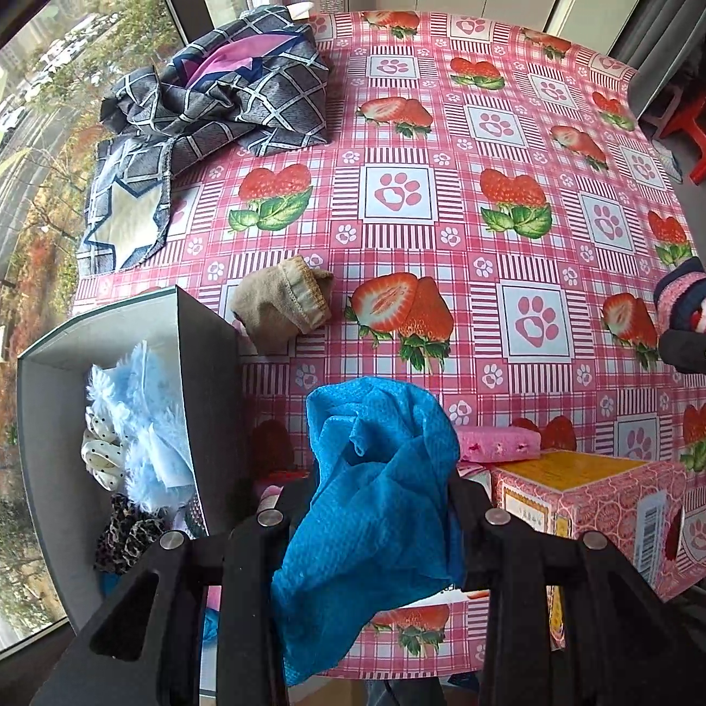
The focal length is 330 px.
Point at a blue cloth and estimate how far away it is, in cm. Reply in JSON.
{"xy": [374, 500], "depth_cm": 6.7}
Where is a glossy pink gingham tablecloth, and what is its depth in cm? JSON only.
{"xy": [499, 227], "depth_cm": 28.1}
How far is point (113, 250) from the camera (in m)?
0.262
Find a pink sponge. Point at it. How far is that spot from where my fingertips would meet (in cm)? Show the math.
Where the fingertips would meet: pixel (381, 457), depth ≈ 13.1 cm
Pink sponge: pixel (499, 442), depth ≈ 21.1 cm
Forward = object depth − fingertip depth = 21.1 − 13.1 = 8.0 cm
Right of the fingertips ≈ 7.9 cm
Down from the fingertips ≈ 1.3 cm
Total distance = √(forward² + right² + down²) = √(8.0² + 7.9² + 1.3²) = 11.3 cm
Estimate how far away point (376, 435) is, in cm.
8.8
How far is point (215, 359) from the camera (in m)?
0.208
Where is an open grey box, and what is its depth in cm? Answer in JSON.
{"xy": [118, 331], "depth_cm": 19.9}
